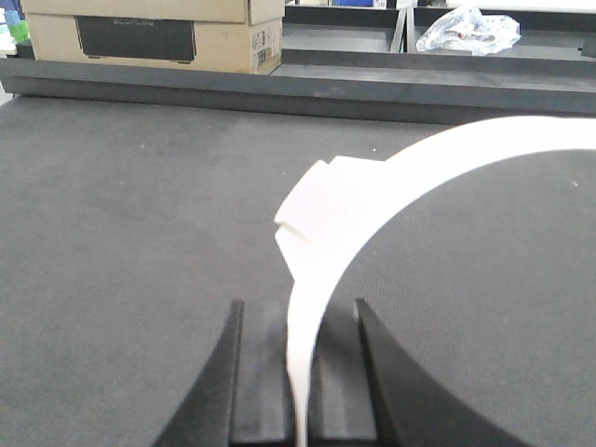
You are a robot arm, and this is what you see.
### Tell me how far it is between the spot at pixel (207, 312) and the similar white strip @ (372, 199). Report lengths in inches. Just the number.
16.5

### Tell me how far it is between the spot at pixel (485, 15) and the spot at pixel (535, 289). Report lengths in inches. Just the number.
54.8

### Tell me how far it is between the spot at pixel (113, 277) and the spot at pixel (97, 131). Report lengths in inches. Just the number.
16.5

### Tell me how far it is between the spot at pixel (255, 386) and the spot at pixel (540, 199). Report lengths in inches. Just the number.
26.9

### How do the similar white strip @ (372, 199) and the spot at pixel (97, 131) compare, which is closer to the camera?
similar white strip @ (372, 199)

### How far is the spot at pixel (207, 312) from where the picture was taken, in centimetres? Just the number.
50.2

